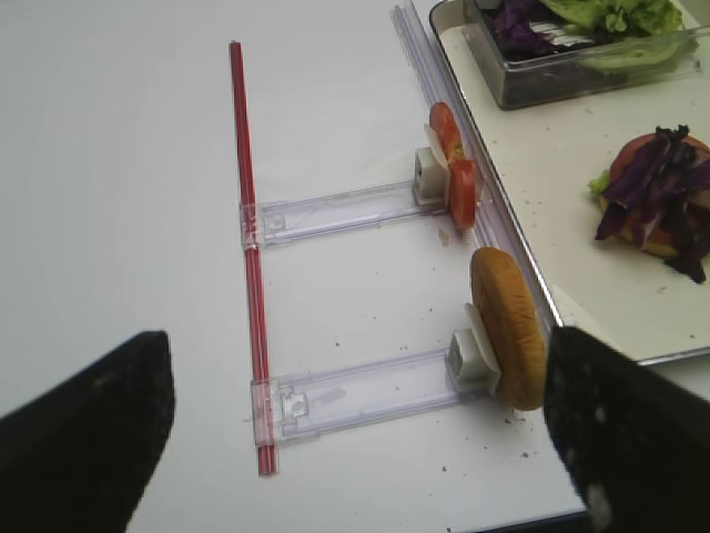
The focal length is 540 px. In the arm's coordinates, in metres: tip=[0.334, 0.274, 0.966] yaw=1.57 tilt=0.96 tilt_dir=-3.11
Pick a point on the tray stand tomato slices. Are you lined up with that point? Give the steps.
Tray stand tomato slices: pixel (455, 178)
Where the gripper would land, going straight down: (371, 507)
Error right in the picture ≈ 0.059 m
Error up in the picture ≈ 0.186 m
Picture right, in the arm's axes = (cos(yaw), sin(yaw)) = (cos(1.57), sin(1.57)) = (0.001, 1.000)
Picture up, in the arm's axes = (-sin(yaw), cos(yaw)) = (-1.000, 0.001)
Move = error right × picture right + error up × picture up = 0.059 × (0.001, 1.000) + 0.186 × (-1.000, 0.001) = (-0.186, 0.059) m
Target = tip + move = (0.334, 0.274) + (-0.186, 0.059) = (0.148, 0.333) m
Length of the move = √((-0.186)² + 0.059²) = 0.195 m
Lined up (within 0.02 m)? 0.195 ≥ 0.02, so no
